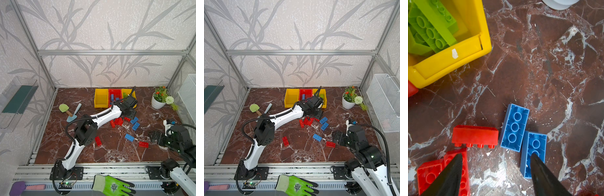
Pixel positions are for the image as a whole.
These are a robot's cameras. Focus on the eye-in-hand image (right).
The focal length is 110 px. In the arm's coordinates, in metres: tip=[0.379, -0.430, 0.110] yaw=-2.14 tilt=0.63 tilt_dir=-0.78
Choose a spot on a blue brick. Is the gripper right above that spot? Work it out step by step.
Blue brick: at (533, 147)
Where the gripper would land: (489, 142)
Gap right in the picture ≈ 0.072 m
Gap up in the picture ≈ -0.013 m
Picture right, in the arm's axes = (cos(yaw), sin(yaw)) = (cos(-2.14), sin(-2.14)) = (-0.539, -0.842)
Picture up, in the arm's axes = (-sin(yaw), cos(yaw)) = (0.842, -0.539)
Move = gap right × picture right + gap up × picture up = 0.072 × (-0.539, -0.842) + (-0.013) × (0.842, -0.539) = (-0.050, -0.054) m
Target = tip + move = (0.379, -0.430) + (-0.050, -0.054) = (0.329, -0.484) m
Distance to move = √((-0.050)² + (-0.054)²) = 0.074 m
Lined up (within 0.02 m)? 0.074 ≥ 0.02, so no
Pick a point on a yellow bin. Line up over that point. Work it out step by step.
Yellow bin: at (448, 66)
Where the gripper would land: (489, 142)
Gap right in the picture ≈ -0.059 m
Gap up in the picture ≈ 0.099 m
Picture right, in the arm's axes = (cos(yaw), sin(yaw)) = (cos(-2.14), sin(-2.14)) = (-0.539, -0.842)
Picture up, in the arm's axes = (-sin(yaw), cos(yaw)) = (0.842, -0.539)
Move = gap right × picture right + gap up × picture up = -0.059 × (-0.539, -0.842) + 0.099 × (0.842, -0.539) = (0.115, -0.004) m
Target = tip + move = (0.379, -0.430) + (0.115, -0.004) = (0.494, -0.434) m
Distance to move = √(0.115² + (-0.004)²) = 0.115 m
Already lined up (within 0.02 m)? 0.115 ≥ 0.02, so no
